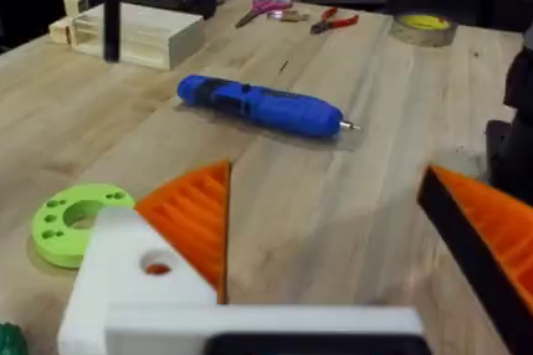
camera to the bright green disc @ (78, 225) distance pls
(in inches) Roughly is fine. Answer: approximately 16 in
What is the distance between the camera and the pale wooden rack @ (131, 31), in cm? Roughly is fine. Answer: approximately 70 cm
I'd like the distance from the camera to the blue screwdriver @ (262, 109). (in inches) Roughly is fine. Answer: approximately 21 in
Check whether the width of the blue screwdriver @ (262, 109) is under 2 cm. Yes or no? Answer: no
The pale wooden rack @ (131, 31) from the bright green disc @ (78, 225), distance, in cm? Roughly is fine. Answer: approximately 39 cm
